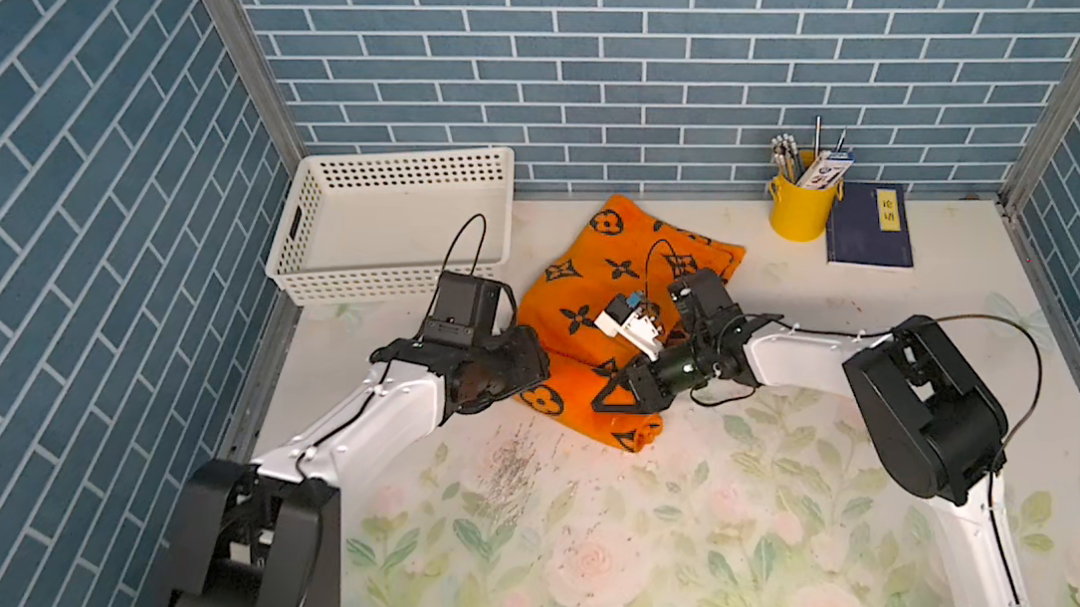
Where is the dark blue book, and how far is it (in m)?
(870, 225), 1.194 m
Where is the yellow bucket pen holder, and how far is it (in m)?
(797, 214), 1.154 m
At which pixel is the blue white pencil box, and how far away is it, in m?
(828, 166), 1.042 m
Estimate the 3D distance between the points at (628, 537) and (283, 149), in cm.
80.7
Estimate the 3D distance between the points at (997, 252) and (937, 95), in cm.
27.5
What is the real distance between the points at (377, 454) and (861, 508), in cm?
60.2
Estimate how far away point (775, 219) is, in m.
1.180
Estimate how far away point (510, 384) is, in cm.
82.1
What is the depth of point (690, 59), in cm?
106.2
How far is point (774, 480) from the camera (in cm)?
92.2
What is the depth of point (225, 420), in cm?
101.0
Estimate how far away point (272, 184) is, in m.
1.139
